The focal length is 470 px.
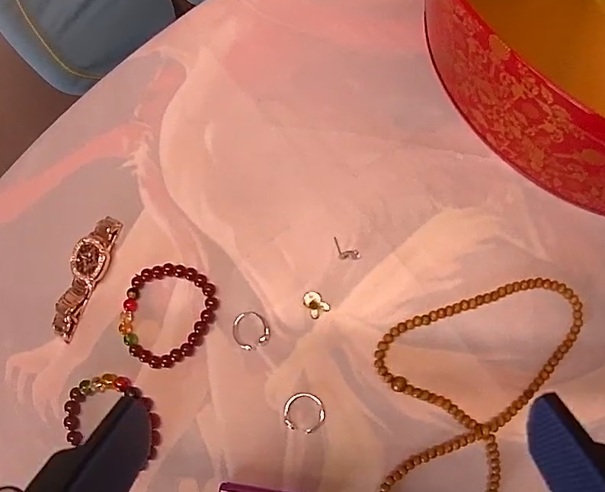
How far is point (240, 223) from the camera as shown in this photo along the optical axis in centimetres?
27.3

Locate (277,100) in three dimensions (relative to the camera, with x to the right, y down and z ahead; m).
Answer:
(-0.017, -0.093, 0.288)

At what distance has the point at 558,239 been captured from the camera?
0.774ft

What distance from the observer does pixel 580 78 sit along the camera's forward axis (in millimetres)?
252

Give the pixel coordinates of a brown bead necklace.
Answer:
(486,431)

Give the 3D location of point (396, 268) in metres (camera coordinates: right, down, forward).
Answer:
(0.051, 0.012, 0.250)

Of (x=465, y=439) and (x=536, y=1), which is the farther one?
(x=536, y=1)

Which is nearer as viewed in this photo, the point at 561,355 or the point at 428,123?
the point at 561,355

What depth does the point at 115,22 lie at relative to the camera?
563 millimetres

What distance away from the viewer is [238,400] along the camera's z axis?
0.819ft

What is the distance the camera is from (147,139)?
0.299 m

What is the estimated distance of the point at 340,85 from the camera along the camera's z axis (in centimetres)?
28.3

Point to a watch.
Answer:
[85, 278]

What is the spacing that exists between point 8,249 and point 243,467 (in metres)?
0.234

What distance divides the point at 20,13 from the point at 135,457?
23.05 inches

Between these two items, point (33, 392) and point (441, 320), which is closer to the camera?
point (441, 320)

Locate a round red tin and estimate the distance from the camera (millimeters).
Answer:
(533, 116), 196 millimeters

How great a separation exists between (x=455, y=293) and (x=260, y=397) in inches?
4.76

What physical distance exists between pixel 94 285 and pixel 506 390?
25.5 cm

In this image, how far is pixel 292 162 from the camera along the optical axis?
27.6 cm
